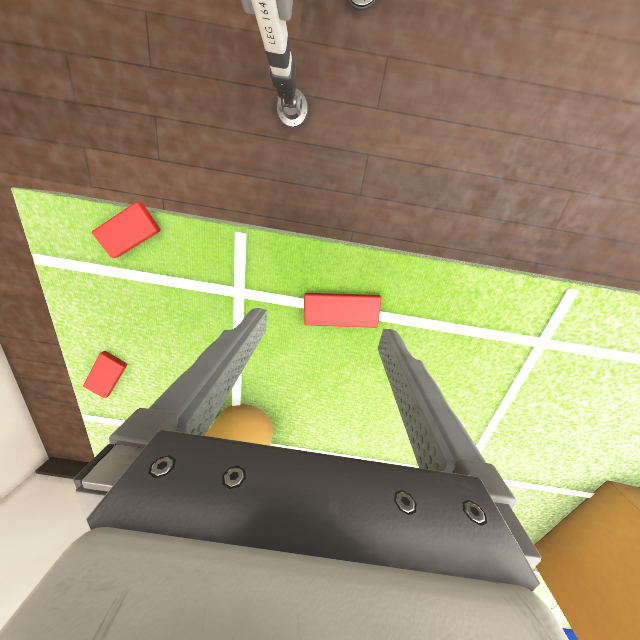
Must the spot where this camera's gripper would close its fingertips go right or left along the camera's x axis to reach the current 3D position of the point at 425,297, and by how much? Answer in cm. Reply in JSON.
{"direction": "right", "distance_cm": 9.7}

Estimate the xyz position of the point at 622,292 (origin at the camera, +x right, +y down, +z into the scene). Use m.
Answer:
(0.272, -0.025, 0.214)

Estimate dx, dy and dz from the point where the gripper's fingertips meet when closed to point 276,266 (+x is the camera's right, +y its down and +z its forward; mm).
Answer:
(-43, -56, 51)

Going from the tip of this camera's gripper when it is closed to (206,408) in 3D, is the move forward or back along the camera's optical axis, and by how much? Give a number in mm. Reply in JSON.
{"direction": "back", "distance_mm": 82}

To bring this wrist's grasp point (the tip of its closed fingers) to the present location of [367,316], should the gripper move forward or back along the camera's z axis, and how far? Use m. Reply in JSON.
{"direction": "forward", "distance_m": 0.057}

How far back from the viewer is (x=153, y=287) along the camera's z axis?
0.763 feet

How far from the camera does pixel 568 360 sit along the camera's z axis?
0.795 ft

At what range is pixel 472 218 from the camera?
0.841 meters

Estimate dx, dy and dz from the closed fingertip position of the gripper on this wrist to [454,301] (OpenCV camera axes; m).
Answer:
(0.124, -0.024, 0.056)

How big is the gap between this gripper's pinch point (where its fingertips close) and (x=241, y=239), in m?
0.113

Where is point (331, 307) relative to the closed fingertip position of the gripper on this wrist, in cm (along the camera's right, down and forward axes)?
(0.8, -1.8, 5.6)

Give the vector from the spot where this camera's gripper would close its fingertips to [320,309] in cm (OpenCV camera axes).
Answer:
(-0.2, -1.7, 5.7)

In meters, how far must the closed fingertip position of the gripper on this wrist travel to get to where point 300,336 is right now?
0.082

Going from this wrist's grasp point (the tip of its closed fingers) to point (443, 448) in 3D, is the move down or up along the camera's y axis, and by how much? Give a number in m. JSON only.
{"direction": "down", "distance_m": 0.036}

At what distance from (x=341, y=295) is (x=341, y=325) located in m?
0.030

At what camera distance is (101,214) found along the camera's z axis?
20.9cm

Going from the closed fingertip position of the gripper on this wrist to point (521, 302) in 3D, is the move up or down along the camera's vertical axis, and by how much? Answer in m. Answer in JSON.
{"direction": "up", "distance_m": 0.023}

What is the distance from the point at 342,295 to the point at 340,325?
0.098 feet

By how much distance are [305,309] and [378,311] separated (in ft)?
0.225

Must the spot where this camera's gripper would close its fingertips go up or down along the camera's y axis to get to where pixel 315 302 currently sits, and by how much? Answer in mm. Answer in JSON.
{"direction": "up", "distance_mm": 23}
